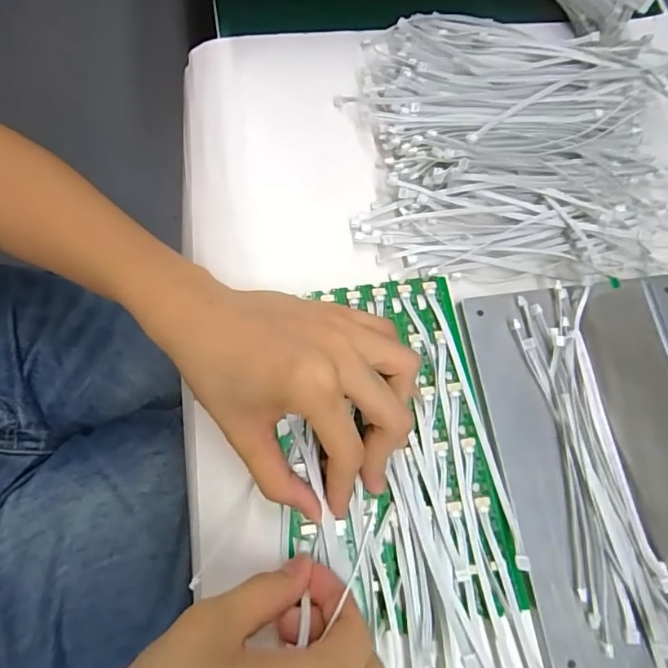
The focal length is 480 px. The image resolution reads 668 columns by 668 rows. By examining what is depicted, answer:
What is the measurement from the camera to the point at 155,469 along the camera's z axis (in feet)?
1.182

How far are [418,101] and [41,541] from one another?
402mm

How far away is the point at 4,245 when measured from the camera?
310 mm

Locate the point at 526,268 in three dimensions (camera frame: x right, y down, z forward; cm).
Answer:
(11.8, -4.4, 31.9)

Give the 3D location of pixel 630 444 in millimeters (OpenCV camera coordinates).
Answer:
(159, 57, 301)

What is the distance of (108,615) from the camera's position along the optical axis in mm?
339

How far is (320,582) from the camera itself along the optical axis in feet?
0.836

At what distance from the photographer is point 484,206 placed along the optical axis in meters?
0.317

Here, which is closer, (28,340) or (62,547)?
(62,547)

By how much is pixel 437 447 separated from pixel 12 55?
6.654ft

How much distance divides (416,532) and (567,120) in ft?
0.893

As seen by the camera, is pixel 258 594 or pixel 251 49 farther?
pixel 251 49

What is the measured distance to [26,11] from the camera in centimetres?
144.6

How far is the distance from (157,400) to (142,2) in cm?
164.7

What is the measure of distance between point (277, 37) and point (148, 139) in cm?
162.2

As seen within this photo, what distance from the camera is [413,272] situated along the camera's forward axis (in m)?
0.312

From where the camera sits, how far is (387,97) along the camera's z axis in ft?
1.035

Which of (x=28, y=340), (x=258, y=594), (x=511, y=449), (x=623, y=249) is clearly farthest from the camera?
(x=28, y=340)

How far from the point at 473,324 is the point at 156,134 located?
1762mm

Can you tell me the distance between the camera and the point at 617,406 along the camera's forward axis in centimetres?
30.4

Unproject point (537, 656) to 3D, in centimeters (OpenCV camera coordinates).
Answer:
(9.8, 15.8, 28.2)

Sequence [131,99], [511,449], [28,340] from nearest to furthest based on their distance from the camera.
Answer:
1. [511,449]
2. [28,340]
3. [131,99]

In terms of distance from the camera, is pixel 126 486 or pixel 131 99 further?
pixel 131 99
